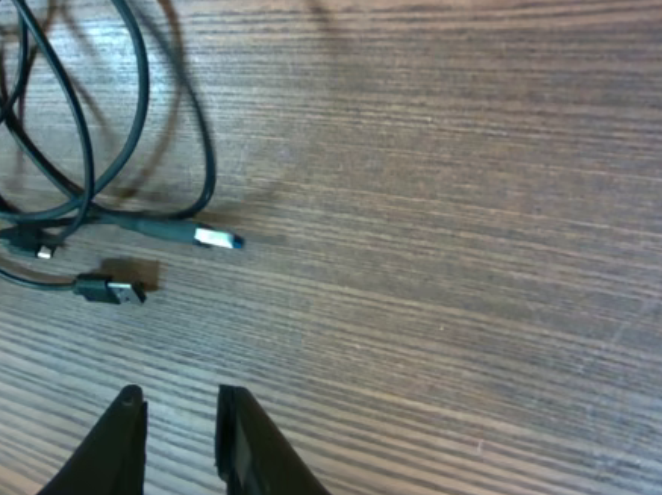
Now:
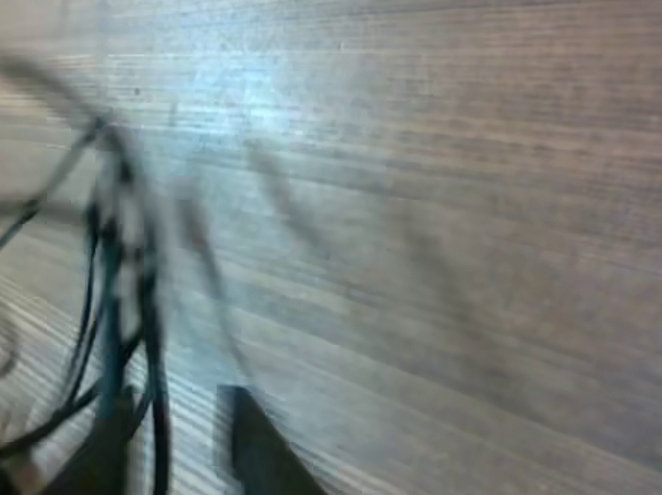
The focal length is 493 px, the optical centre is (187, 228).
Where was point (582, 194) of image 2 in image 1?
[357, 53]
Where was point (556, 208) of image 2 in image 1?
[337, 71]
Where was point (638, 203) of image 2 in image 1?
[402, 54]
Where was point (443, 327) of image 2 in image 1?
[256, 212]
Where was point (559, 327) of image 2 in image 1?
[353, 190]
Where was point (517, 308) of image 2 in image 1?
[316, 179]
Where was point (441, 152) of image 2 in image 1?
[230, 31]
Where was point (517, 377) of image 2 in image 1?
[324, 247]
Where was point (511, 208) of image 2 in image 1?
[299, 78]
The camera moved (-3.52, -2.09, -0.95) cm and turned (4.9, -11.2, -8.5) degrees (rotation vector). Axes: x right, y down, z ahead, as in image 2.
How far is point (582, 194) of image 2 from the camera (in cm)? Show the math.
In image 1: (357, 53)
Lens distortion: small
Corrected for the turn = (357, 53) rotated by (-4.9, 11.2, 8.5) degrees = (491, 121)
Disparity in x = 491 - 582 = -91 px
Pixels from centre = 491 - 187 = 304 px
Depth = (focal length * move right - pixels from centre * move ahead) / disparity = (493 * (-3.52) - 304 * (-0.95)) / (-91) = (-1735.36 - (-288.8)) / (-91) = -1446.56 / (-91) = 15.9 cm
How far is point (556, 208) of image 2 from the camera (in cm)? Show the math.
In image 1: (337, 71)
Lens distortion: small
Corrected for the turn = (337, 71) rotated by (-4.9, 11.2, 8.5) degrees = (466, 137)
Disparity in x = 466 - 556 = -90 px
Pixels from centre = 466 - 187 = 279 px
Depth = (focal length * move right - pixels from centre * move ahead) / disparity = (493 * (-3.52) - 279 * (-0.95)) / (-90) = (-1735.36 - (-265.05)) / (-90) = -1470.31 / (-90) = 16.3 cm
